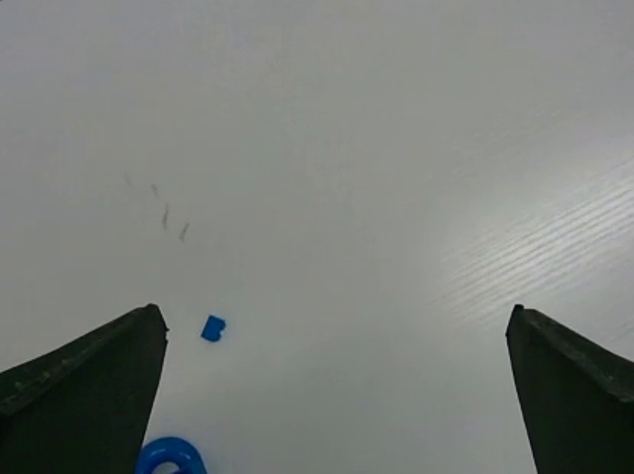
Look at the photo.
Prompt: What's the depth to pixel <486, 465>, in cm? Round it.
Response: 36

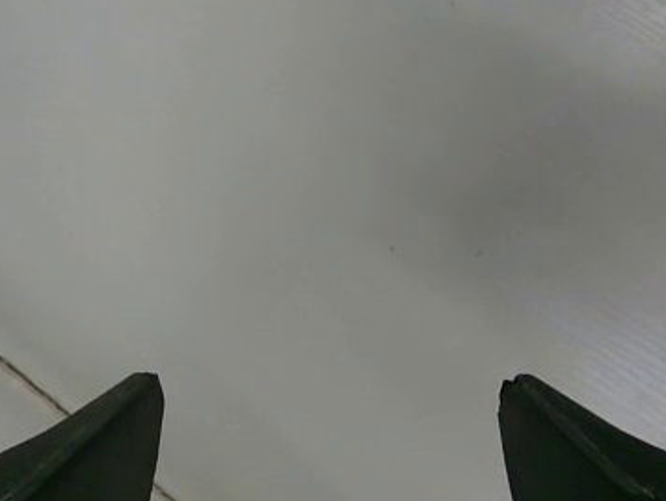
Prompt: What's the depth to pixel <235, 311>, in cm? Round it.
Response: 39

